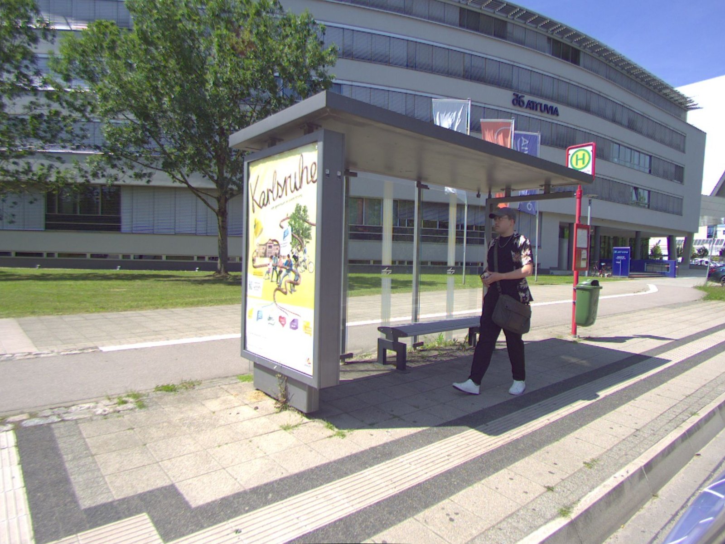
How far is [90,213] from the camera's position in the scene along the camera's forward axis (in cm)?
2557

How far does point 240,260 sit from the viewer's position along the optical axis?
26.9m

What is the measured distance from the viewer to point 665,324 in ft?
29.6

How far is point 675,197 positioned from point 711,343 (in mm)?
49044

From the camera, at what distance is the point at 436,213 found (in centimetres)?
3044

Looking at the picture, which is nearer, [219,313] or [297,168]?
[297,168]

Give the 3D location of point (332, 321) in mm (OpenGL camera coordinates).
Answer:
(-551, -860, -8142)

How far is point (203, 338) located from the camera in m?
6.24

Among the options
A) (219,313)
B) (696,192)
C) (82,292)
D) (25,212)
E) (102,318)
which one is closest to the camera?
(102,318)

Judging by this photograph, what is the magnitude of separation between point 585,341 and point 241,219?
899 inches

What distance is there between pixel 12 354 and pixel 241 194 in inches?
894

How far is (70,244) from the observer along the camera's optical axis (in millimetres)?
25511

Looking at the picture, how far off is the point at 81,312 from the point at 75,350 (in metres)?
3.04

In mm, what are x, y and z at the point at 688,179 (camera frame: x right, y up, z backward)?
(35197, 9596, -48942)

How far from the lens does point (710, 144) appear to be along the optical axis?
191 feet

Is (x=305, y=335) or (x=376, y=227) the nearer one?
(x=305, y=335)

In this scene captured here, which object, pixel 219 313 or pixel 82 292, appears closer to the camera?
pixel 219 313

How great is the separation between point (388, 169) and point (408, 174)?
1.00ft

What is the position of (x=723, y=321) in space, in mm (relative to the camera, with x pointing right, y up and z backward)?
(7844, -1027, -9885)

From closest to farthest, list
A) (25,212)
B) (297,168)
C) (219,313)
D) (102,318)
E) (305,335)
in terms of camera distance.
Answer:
(297,168) < (305,335) < (102,318) < (219,313) < (25,212)

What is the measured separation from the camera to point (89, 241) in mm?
25582

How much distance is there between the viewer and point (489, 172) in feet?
18.0

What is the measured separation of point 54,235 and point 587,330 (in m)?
27.9
